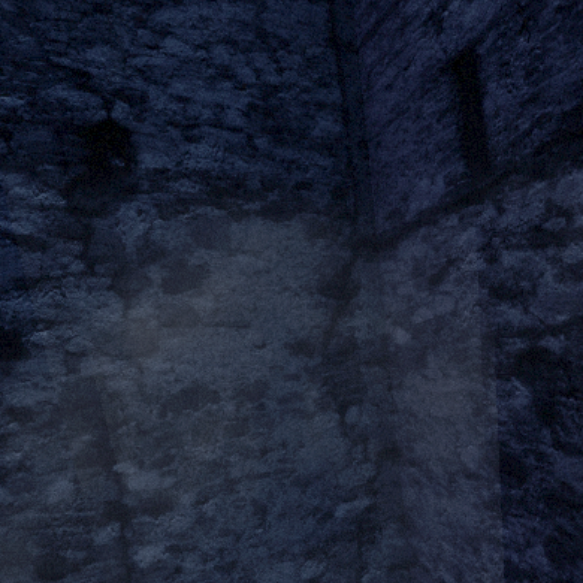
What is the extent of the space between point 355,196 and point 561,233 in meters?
1.80

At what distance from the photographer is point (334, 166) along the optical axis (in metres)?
3.63

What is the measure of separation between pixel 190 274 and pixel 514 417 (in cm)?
209

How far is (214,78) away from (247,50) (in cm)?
36

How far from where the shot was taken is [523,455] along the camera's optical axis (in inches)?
88.5

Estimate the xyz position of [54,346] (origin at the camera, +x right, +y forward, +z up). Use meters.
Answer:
(-1.27, 2.80, -0.31)

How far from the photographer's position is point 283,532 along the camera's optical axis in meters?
3.01

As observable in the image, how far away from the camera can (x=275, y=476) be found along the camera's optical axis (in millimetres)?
3062

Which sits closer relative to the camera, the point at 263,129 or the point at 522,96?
the point at 522,96

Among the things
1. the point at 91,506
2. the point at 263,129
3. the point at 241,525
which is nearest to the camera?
the point at 91,506

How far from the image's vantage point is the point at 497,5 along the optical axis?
2461 mm

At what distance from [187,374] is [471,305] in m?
1.75

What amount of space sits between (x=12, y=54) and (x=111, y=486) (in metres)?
2.49

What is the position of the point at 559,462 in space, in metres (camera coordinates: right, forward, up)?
(1.26, 2.05, -0.80)

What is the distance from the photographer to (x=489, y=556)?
247 centimetres

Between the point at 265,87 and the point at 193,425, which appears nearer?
the point at 193,425

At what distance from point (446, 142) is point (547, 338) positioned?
1.36m

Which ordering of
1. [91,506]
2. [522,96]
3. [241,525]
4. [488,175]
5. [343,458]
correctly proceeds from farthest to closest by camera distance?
[343,458]
[241,525]
[91,506]
[488,175]
[522,96]

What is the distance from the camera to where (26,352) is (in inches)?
109

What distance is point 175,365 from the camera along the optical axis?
2992 millimetres

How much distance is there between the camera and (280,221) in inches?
134

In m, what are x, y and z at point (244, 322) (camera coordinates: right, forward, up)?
(-0.28, 3.18, -0.21)

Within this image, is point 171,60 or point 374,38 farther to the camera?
point 374,38
